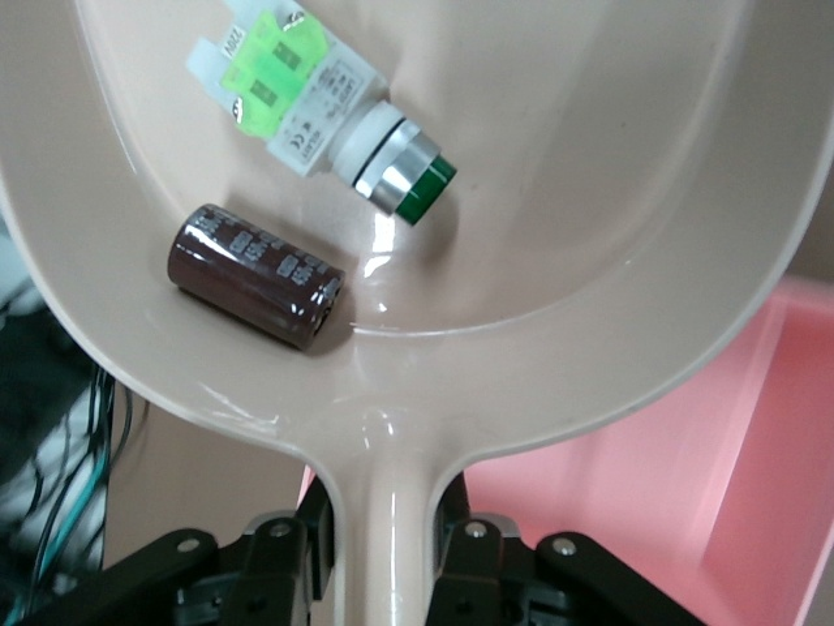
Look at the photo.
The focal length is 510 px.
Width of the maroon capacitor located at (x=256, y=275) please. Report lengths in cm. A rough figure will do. 3 centimetres
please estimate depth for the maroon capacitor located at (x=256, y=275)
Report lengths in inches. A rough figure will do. 7 inches
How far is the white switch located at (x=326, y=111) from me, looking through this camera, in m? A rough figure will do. 0.17 metres
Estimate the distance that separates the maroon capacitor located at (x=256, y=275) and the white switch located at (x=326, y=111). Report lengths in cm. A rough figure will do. 6 centimetres
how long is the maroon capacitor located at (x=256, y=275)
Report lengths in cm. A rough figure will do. 6 centimetres
